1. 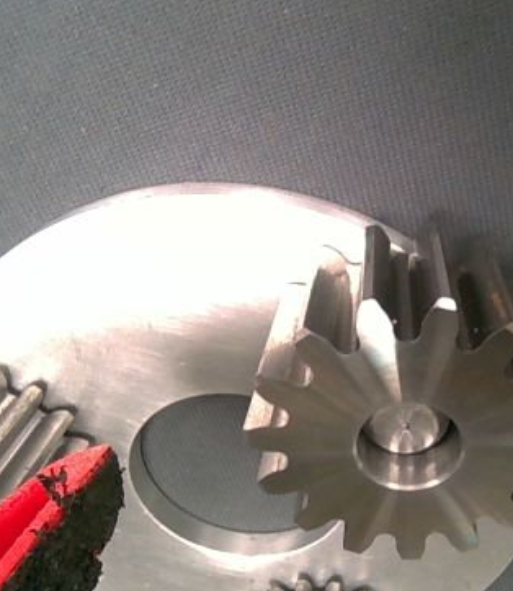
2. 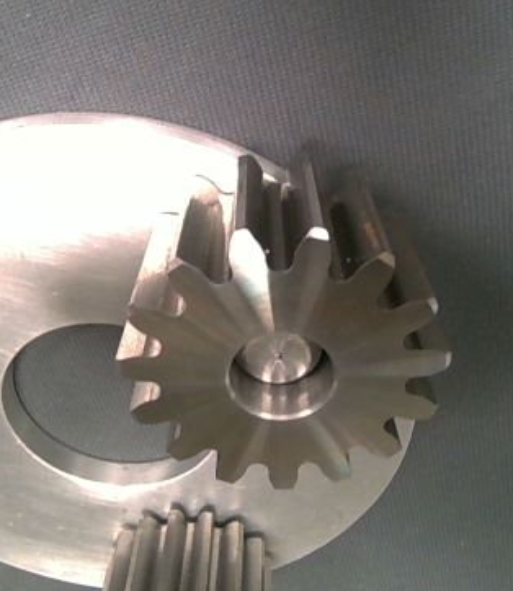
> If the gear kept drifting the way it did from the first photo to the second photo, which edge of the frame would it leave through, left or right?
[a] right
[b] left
[b] left
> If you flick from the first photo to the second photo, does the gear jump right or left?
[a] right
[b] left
[b] left
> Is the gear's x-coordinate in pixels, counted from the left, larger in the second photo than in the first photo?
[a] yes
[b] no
[b] no
